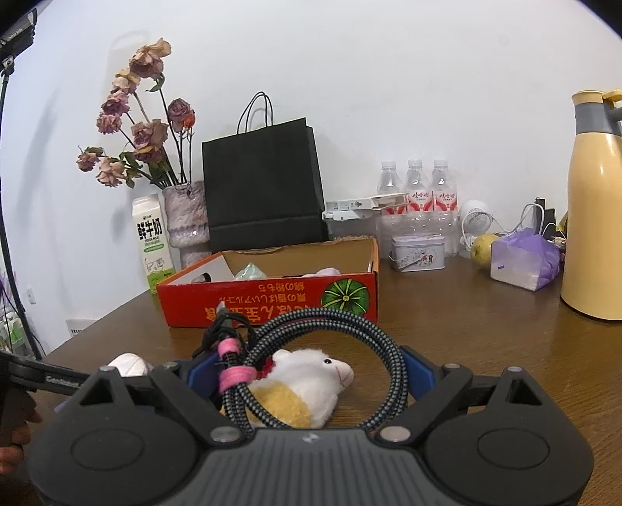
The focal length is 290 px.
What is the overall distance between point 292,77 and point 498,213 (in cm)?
60.9

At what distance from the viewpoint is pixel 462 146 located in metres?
0.570

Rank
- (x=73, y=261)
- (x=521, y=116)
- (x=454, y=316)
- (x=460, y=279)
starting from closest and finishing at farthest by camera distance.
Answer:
1. (x=454, y=316)
2. (x=460, y=279)
3. (x=521, y=116)
4. (x=73, y=261)

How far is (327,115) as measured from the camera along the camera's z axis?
604mm

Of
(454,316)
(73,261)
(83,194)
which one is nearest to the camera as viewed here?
(454,316)

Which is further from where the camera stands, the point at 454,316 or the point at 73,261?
the point at 73,261

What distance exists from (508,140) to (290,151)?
544 mm

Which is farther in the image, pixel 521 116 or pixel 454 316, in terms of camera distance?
pixel 521 116

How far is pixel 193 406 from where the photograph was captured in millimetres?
65

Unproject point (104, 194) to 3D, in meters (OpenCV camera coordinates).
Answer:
(-0.697, -0.289, 0.759)

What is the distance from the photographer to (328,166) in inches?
25.33

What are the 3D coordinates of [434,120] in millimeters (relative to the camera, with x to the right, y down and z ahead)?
(289, -378, 564)

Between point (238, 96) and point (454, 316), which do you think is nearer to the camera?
point (454, 316)

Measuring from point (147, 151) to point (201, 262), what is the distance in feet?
0.878

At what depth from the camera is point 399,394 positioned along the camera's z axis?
0.108 meters

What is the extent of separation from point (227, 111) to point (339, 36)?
350 mm

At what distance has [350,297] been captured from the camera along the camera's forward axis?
0.343 m

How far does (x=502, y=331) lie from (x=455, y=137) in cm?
50.4

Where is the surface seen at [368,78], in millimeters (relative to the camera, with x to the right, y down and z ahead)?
(135, -483, 556)

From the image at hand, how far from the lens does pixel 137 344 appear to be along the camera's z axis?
37.3cm

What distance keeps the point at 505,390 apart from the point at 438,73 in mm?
745

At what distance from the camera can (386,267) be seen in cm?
59.2

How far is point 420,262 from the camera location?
1.764 feet
